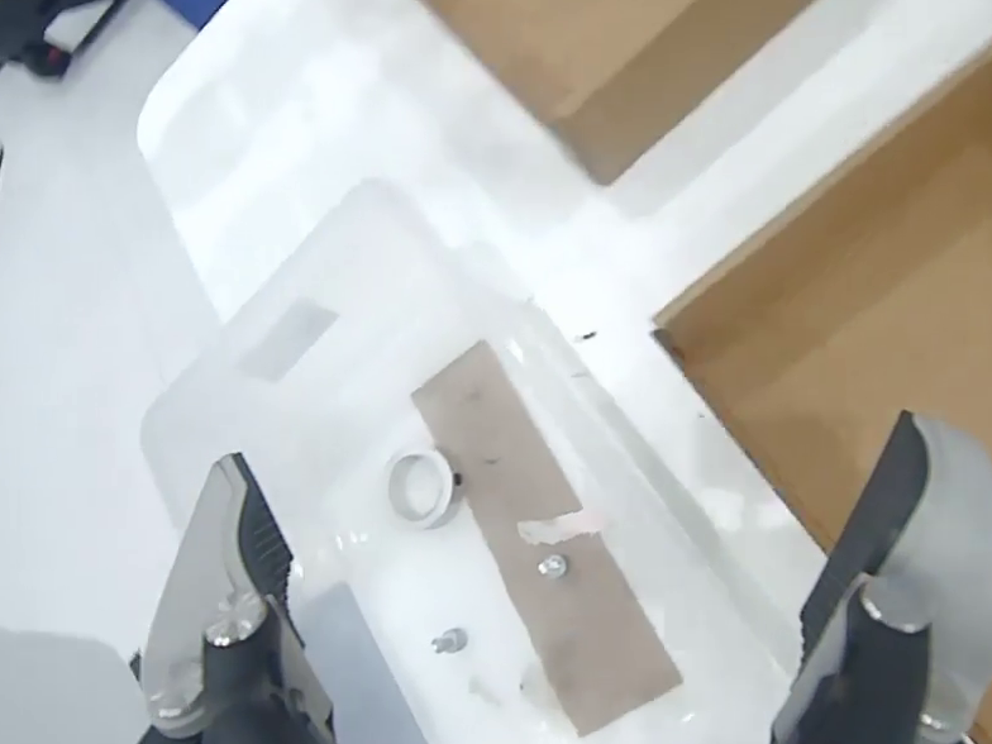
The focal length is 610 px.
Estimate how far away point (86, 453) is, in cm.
152.3
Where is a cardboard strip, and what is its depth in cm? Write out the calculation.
Position in the image: (600, 626)
Edges: (438, 374), (631, 710)
Size in pixels = √((631 − 438)² + (710 − 374)²) = 387 px
Real size ≈ 21.3 cm
Distance = focal length × real size / size in pixels = 610 × 21.3 / 387 = 33.6 cm
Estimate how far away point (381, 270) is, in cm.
33.0
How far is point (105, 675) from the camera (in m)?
0.356
